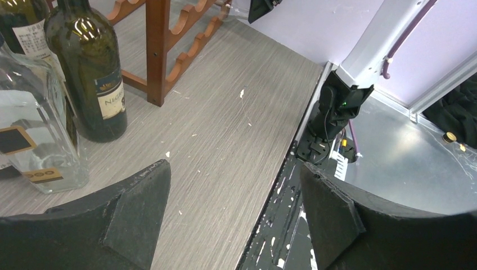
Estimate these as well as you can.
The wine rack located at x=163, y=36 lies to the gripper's left.
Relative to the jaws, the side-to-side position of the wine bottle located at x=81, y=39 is 17.0 cm left.
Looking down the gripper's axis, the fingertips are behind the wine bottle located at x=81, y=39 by 16.9 cm.
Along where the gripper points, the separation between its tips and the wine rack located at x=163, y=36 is 26.1 cm.
